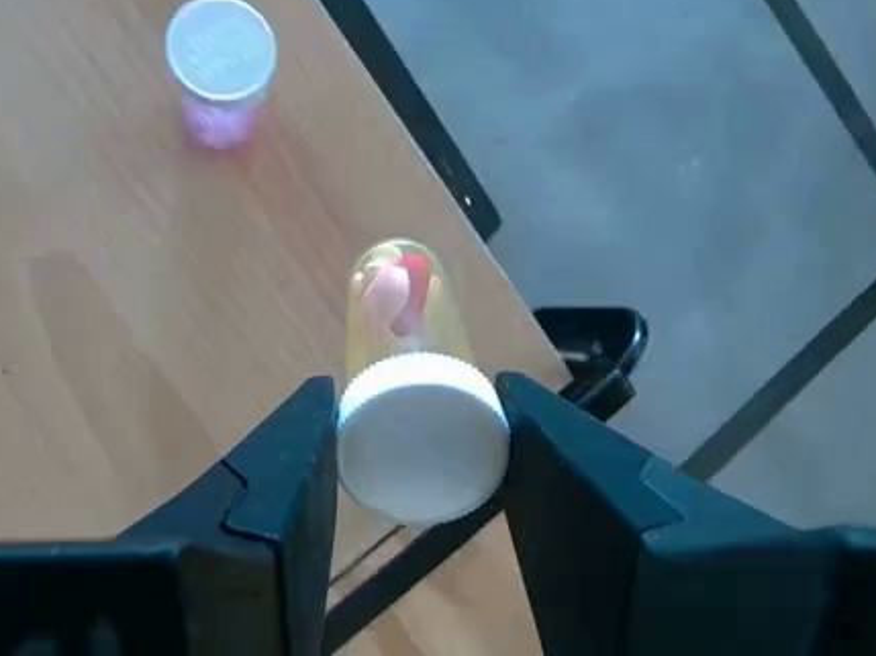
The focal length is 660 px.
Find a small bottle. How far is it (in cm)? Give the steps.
Location: (219, 41)
Opposite edges: (178, 82), (274, 56)
Size in pixels = sqrt((274 - 178)**2 + (82 - 56)**2) = 99 px
Actual size ~ 2.4 cm
Distance = focal length * actual size / size in pixels = 660 * 2.4 / 99 = 16.0 cm
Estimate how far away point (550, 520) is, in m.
0.08
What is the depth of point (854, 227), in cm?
153.7
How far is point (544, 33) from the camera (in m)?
1.35
